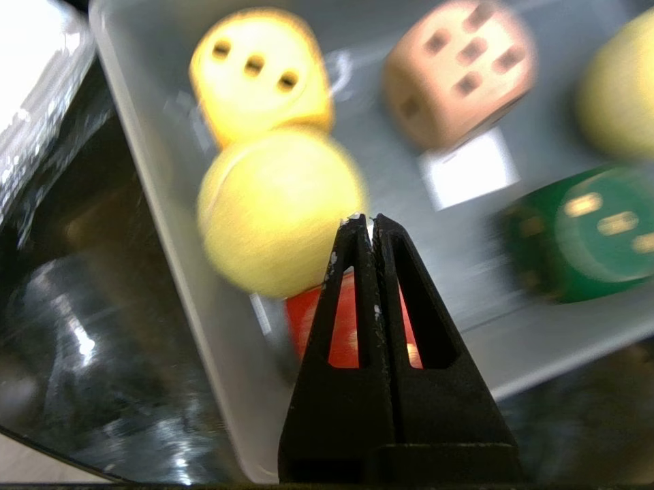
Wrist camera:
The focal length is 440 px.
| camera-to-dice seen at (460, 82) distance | 17.9 centimeters |
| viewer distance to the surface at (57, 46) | 21.1 centimeters |
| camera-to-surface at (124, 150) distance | 22.7 centimeters |
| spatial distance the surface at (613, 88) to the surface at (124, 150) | 22.9 centimeters |
